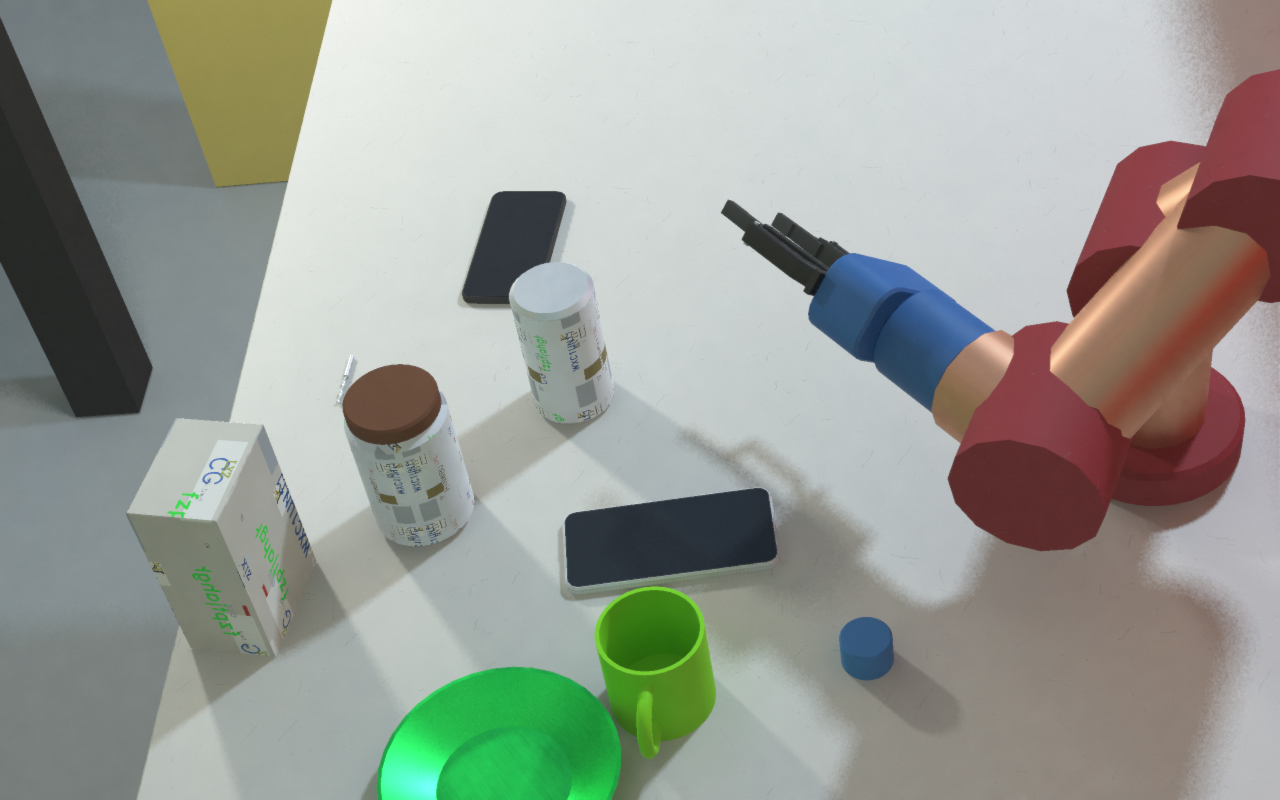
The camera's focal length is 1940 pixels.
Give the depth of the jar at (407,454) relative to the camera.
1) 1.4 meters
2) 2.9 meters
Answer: 1)
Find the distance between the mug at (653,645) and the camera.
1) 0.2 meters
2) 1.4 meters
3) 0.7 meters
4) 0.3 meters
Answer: 2)
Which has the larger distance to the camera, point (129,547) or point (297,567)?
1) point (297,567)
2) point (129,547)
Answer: 2)
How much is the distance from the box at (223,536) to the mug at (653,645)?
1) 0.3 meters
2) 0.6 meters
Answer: 1)
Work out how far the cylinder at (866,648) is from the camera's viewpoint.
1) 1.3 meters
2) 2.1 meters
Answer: 1)
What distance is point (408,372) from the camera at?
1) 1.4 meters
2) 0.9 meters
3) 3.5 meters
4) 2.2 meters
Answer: 1)
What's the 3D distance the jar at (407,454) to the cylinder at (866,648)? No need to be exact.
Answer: 0.4 meters.
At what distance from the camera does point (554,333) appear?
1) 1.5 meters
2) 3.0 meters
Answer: 1)
